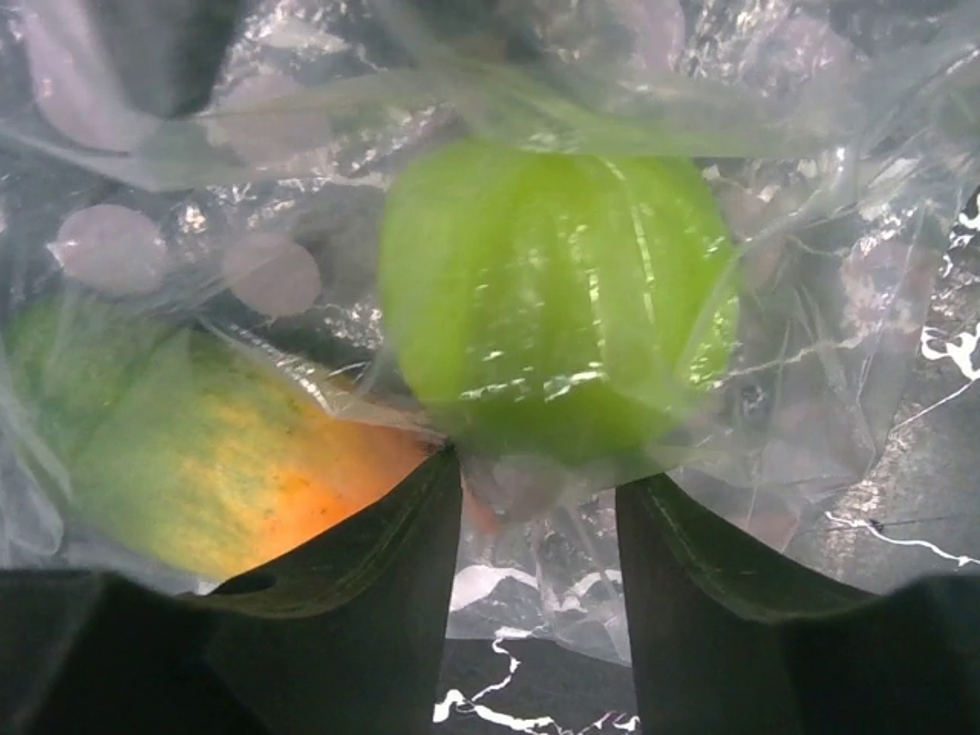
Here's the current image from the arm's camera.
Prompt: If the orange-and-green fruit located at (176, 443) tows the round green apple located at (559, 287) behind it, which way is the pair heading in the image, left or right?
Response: Left

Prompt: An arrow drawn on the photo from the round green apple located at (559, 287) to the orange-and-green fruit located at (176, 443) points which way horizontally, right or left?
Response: Left

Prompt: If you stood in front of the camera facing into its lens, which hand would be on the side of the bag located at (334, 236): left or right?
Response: Right

